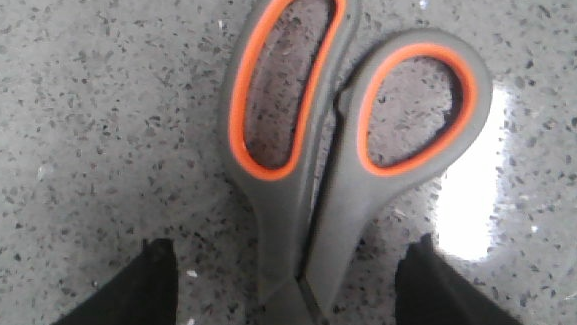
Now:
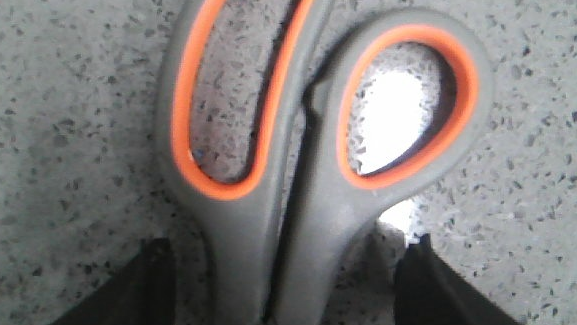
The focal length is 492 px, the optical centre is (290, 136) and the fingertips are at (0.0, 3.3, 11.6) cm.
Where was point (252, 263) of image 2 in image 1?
[288, 232]
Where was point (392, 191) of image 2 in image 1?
[402, 179]
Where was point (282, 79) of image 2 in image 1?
[313, 86]
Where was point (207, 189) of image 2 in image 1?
[254, 172]
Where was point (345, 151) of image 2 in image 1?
[366, 146]
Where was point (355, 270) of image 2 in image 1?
[374, 245]
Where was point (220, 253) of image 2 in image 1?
[264, 223]
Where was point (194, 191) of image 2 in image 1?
[245, 173]
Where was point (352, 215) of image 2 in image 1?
[369, 198]
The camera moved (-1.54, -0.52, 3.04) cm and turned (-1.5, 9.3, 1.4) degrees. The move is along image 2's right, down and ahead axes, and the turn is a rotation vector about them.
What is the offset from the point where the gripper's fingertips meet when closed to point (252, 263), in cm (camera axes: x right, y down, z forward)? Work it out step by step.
Match in image 1: (288, 232)
Lens distortion: small
Without the rotation = (288, 232) rotated by (1.5, -9.3, -1.4) degrees = (210, 221)
Disparity in x = 210 - 252 = -42 px
Pixels from centre = 210 - 290 = -80 px
Depth = (focal length * move right - pixels from centre * move ahead) / disparity = (492 * (-1.54) - (-80) * 3.04) / (-42) = (-757.68 - (-243.2)) / (-42) = -514.48 / (-42) = 12.2 cm
Right of the camera = (x - centre x) * depth / focal length = (252 - 290) * 12.2 / 492 = -0.9 cm
Down from the camera = (y - centre y) * depth / focal length = (263 - 136) * 12.2 / 492 = 3.1 cm
Offset = (right, down, depth) - fingertips = (-0.9, 3.1, 12.2) - (0.0, 3.3, 11.6) = (-0.9, -0.2, 0.6) cm
Between the fingers? maybe
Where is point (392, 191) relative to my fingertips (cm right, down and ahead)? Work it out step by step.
Match in image 1: (402, 179)
Lens distortion: small
Without the rotation = (402, 179) rotated by (1.5, -9.3, -1.4) degrees = (321, 163)
Disparity in x = 321 - 392 = -71 px
Pixels from centre = 321 - 290 = 31 px
Depth = (focal length * move right - pixels from centre * move ahead) / disparity = (492 * (-1.54) - 31 * 3.04) / (-71) = (-757.68 - 94.24) / (-71) = -851.92 / (-71) = 12.0 cm
Right of the camera = (x - centre x) * depth / focal length = (392 - 290) * 12.0 / 492 = 2.5 cm
Down from the camera = (y - centre y) * depth / focal length = (191 - 136) * 12.0 / 492 = 1.3 cm
Offset = (right, down, depth) - fingertips = (2.5, 1.3, 12.0) - (0.0, 3.3, 11.6) = (2.5, -2.0, 0.4) cm
Between the fingers? no
